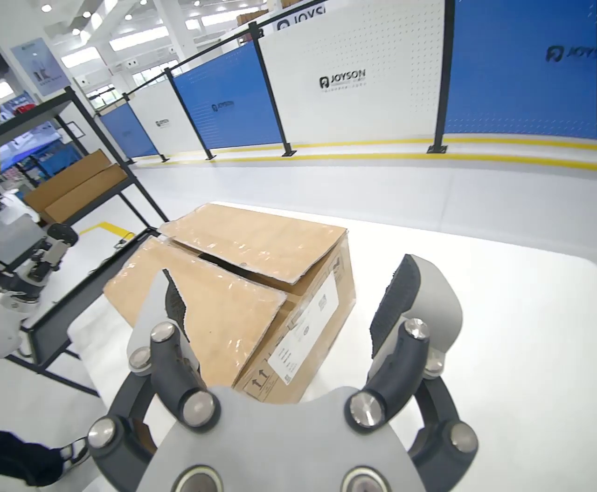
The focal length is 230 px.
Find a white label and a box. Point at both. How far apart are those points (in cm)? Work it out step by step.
White label: at (289, 356), depth ~ 25.0 cm
Box: at (239, 317), depth ~ 23.1 cm
Offset in the image plane ~ 7.1 cm
Depth offset = 25.0 - 23.1 = 1.9 cm
Total distance = sqrt(offset in the image plane**2 + depth offset**2) = sqrt(7.1**2 + 1.9**2) = 7.3 cm
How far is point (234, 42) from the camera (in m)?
2.089
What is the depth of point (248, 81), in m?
2.228
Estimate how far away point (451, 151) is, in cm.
175.6
